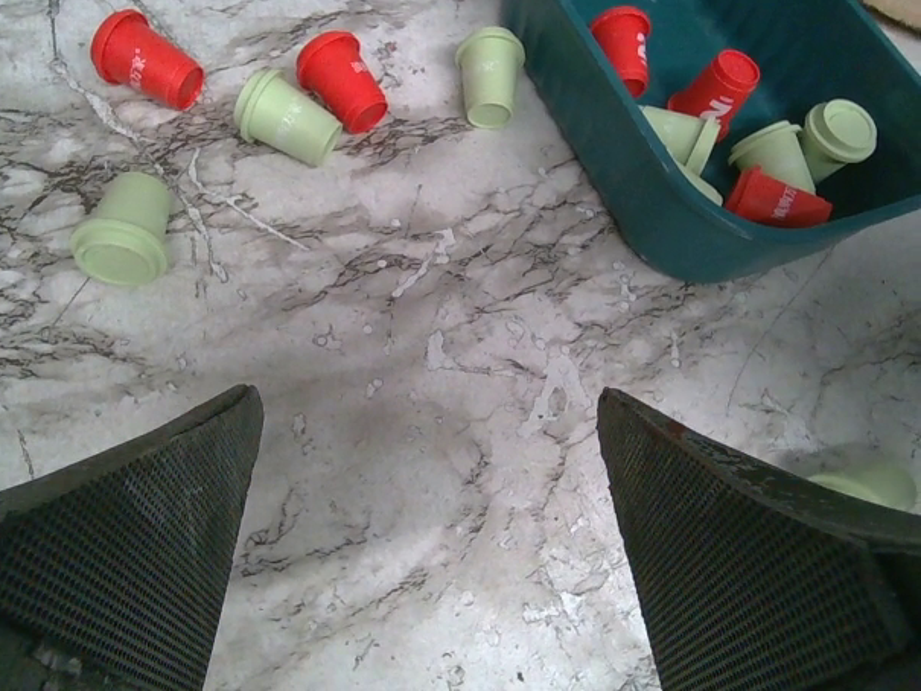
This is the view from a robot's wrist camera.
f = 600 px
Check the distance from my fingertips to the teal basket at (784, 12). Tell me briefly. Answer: 342 mm in a straight line.
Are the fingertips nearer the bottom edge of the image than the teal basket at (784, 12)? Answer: Yes.
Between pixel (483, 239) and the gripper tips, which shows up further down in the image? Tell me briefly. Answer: In the image, the gripper tips appear further down.
